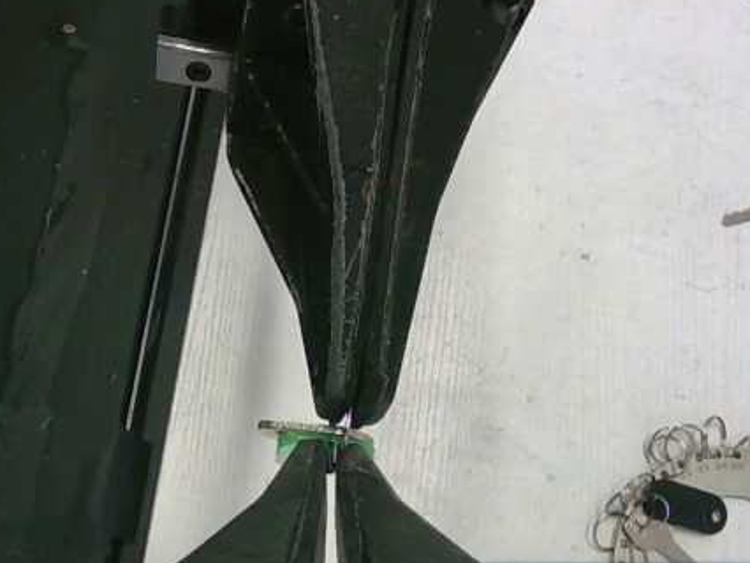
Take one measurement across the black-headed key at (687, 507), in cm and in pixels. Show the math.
True size ≈ 4.8 cm
Edge pixels: (643, 494), (726, 519)
Apparent size = √((726 − 643)² + (519 − 494)²) = 87 px
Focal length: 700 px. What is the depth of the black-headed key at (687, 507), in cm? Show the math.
Depth = focal length × true size ÷ apparent size = 700 × 4.8 ÷ 87 = 38.6 cm
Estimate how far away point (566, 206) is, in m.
0.411
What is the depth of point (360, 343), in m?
0.129
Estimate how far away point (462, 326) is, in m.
0.389
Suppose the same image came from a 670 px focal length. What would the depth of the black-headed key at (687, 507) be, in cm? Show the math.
Depth = focal length × true size ÷ apparent size = 670 × 4.8 ÷ 87 = 37.0 cm
